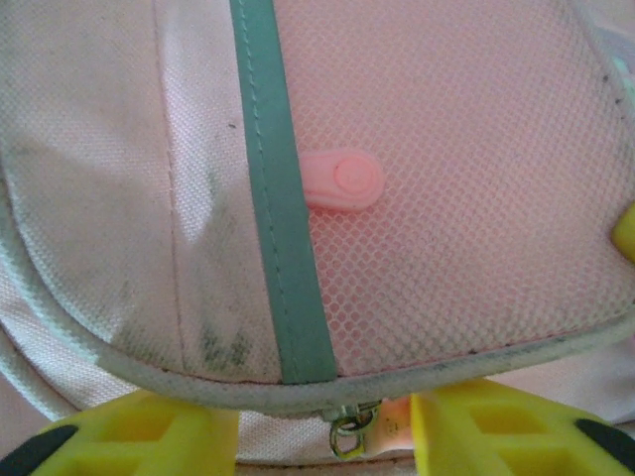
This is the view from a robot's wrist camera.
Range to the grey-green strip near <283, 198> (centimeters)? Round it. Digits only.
8
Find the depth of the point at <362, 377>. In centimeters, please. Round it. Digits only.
7
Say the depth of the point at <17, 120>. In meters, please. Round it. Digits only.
0.08
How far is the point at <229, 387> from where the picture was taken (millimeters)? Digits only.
66
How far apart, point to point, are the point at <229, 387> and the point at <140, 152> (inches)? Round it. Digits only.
2
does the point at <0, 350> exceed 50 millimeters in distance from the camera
Yep
